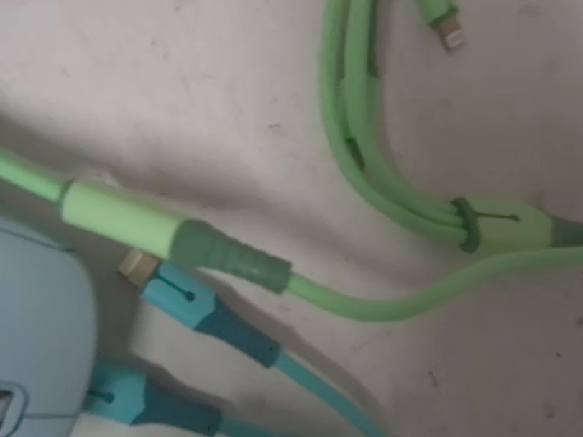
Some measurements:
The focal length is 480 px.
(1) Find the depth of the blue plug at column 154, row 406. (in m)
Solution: about 0.104m
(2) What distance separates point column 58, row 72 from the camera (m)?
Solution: about 0.098m
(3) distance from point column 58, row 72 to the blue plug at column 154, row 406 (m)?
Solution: about 0.068m
